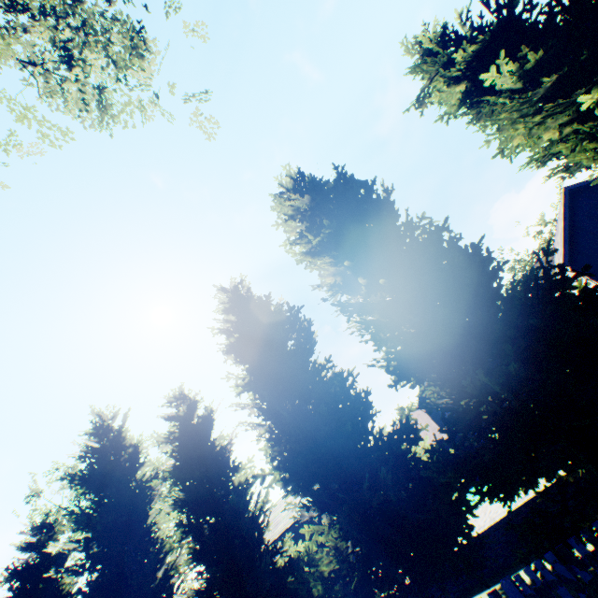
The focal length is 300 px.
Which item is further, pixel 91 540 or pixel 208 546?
pixel 91 540

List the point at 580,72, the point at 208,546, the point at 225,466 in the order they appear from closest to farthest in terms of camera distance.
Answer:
1. the point at 580,72
2. the point at 208,546
3. the point at 225,466

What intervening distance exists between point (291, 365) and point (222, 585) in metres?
6.76

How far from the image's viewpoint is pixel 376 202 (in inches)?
309

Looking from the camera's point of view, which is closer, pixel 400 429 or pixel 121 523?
pixel 400 429

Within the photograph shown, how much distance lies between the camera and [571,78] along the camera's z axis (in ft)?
22.4

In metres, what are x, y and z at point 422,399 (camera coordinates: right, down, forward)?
(13.65, 11.08, 32.97)

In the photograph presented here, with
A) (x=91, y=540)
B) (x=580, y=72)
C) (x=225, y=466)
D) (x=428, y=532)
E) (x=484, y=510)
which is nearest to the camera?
(x=428, y=532)

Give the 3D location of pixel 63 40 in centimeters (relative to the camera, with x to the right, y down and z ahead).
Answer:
(-522, -572, 662)

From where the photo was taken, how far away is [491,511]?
41.2ft

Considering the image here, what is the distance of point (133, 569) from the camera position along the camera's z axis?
1173 centimetres

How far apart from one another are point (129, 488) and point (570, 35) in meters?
20.6

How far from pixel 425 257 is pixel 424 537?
596 cm

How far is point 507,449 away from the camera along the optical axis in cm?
507

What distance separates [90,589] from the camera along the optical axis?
1084 centimetres

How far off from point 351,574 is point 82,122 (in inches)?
520

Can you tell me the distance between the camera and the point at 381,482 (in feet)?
21.4

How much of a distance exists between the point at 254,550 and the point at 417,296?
31.9 ft

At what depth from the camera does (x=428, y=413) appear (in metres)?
4.94

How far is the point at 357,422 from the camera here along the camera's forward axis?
9031 mm

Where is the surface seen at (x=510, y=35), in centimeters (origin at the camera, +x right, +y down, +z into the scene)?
(553, -689, 781)

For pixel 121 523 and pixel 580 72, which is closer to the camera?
pixel 580 72

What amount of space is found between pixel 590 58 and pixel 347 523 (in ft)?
37.5
